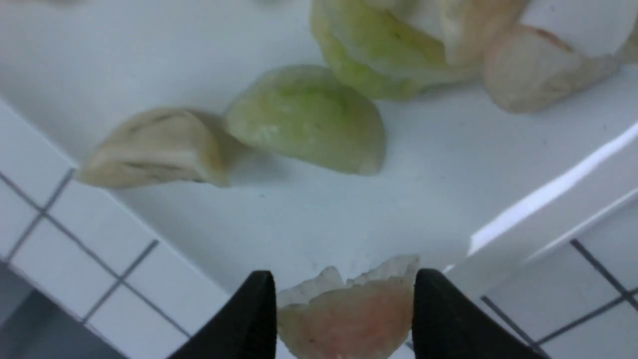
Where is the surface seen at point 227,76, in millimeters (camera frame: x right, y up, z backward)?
(-39, 43, -174)

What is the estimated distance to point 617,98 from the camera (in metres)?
0.146

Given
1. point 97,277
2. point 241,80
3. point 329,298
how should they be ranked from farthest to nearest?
point 97,277, point 241,80, point 329,298

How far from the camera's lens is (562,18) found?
0.134 metres

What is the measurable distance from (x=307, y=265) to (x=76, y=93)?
0.123 metres

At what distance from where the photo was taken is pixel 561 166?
160mm

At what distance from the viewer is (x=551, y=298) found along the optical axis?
185 mm

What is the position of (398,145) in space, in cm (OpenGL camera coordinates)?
(2.6, 1.6, -17.0)

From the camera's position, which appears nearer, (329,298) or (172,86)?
(329,298)

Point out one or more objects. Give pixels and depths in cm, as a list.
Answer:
- pinkish dumpling (344, 319): 12.2 cm

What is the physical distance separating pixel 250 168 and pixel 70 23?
0.298 feet

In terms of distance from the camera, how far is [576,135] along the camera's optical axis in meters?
0.154

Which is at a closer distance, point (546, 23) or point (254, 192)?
point (546, 23)

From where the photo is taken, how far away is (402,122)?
0.166 metres

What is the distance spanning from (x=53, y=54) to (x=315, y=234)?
0.432 feet

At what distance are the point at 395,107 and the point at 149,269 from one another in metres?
0.149

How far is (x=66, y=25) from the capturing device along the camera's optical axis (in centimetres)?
18.1

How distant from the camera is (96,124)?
197mm
